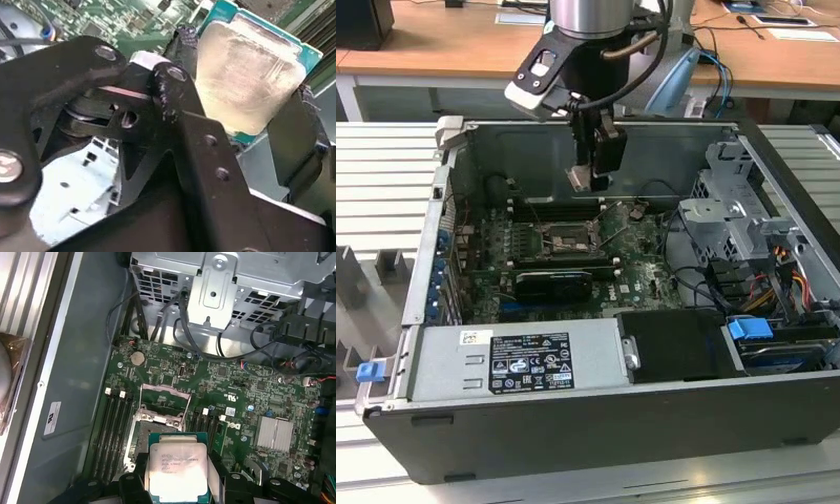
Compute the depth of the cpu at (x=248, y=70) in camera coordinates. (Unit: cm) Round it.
14 centimetres
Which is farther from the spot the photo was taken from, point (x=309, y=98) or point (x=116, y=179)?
point (x=116, y=179)
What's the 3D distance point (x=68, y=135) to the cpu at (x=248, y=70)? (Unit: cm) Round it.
7 centimetres
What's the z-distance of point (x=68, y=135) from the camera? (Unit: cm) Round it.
10 centimetres
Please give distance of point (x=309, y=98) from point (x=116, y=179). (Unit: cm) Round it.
17 centimetres
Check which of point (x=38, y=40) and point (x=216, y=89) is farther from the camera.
point (x=38, y=40)
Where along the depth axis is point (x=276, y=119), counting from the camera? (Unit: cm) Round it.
15 centimetres
